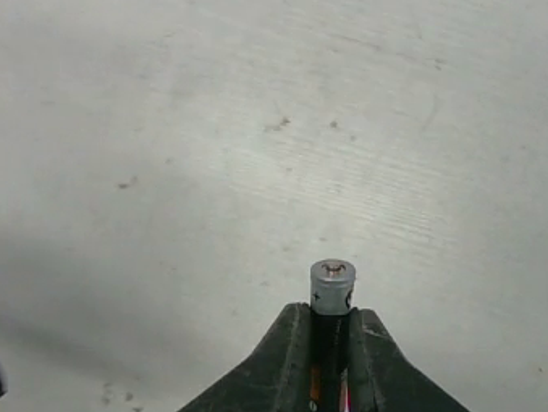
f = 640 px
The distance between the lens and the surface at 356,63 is 305 mm.
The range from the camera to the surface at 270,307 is 297 mm.
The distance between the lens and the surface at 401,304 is 284 mm.
